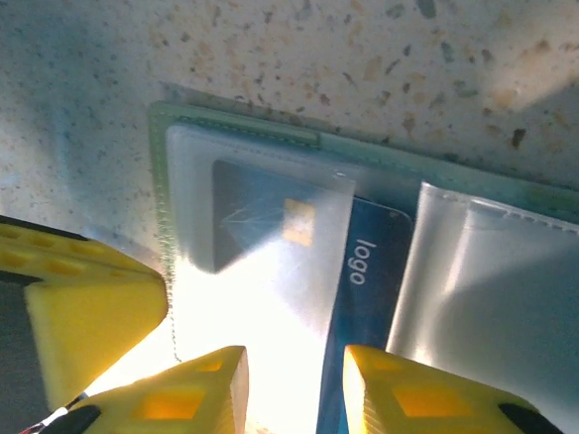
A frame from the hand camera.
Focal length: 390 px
Please report the distance between the lens and point column 236, row 264. (Unit: cm)
Answer:
approximately 11.4 cm
Please report the distance between the lens and point column 294, row 272. (Unit: cm)
Answer:
approximately 10.1 cm
Please report the distance between the lens and point column 52, row 243. (Unit: cm)
Answer:
approximately 12.3 cm
Please report the distance between the lens and point column 505, row 45. (Unit: cm)
Answer:
approximately 6.6 cm
Please report the distance between the lens and point column 250, row 74. (Unit: cm)
Answer:
approximately 10.0 cm
Please report the distance between the lens and point column 435, row 35. (Unit: cm)
Answer:
approximately 7.2 cm
